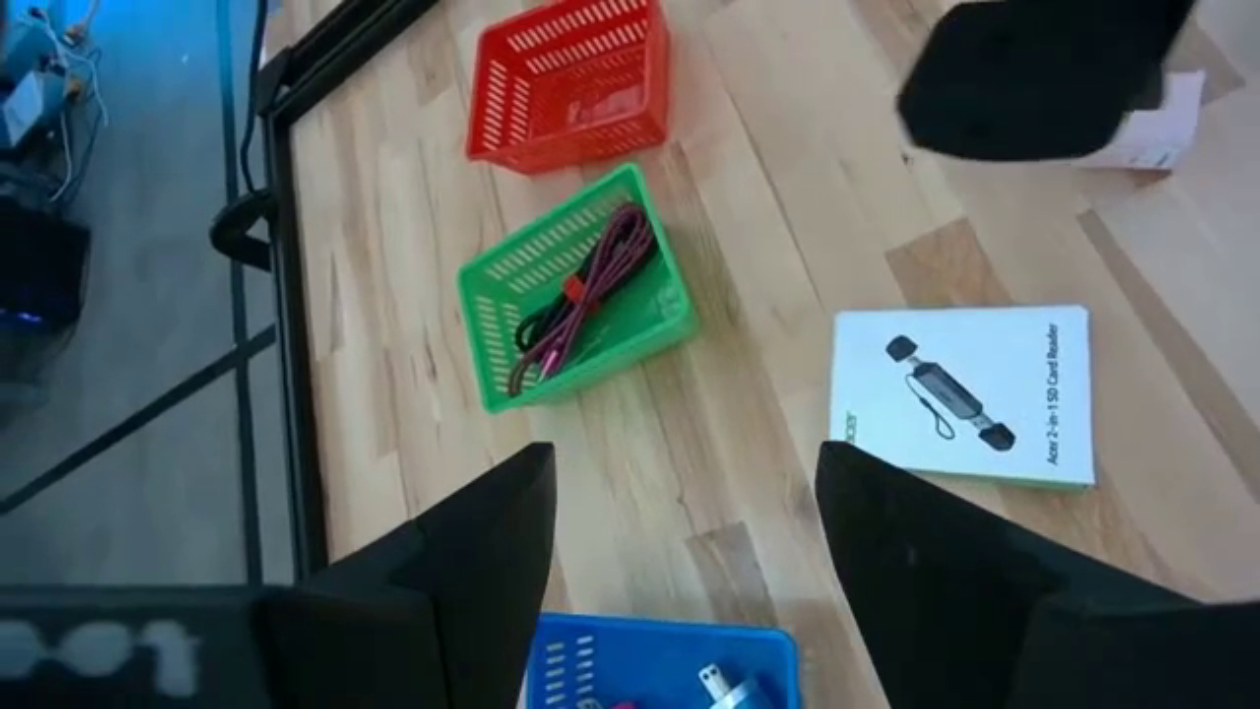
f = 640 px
Now find how far the white box seen at <959, 381> is from the blue bin seen at <644, 656>. Write numbers in words.
=> two hundred thirty-five millimetres
depth from camera for the blue bin
Write numbers in words.
=> three hundred seventy-six millimetres
How wide is the white box seen at <959, 381>, for grasping purposes? Write numbers in words.
=> eighty-three millimetres
Tell me: the white box seen at <959, 381> or the green basket, which is nearer the camera?
=> the white box
